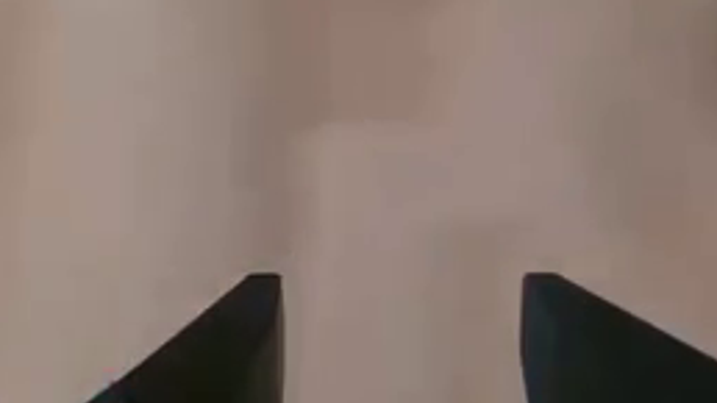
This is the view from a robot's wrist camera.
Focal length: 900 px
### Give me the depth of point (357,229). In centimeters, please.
Roughly 28.6 cm.

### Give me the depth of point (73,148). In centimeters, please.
Roughly 31.7 cm.

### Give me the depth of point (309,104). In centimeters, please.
Roughly 30.3 cm.

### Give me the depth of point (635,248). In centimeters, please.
Roughly 26.6 cm.

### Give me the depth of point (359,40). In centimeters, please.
Roughly 30.6 cm.

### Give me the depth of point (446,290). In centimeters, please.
Roughly 27.5 cm.

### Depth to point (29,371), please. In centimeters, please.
Roughly 29.5 cm.

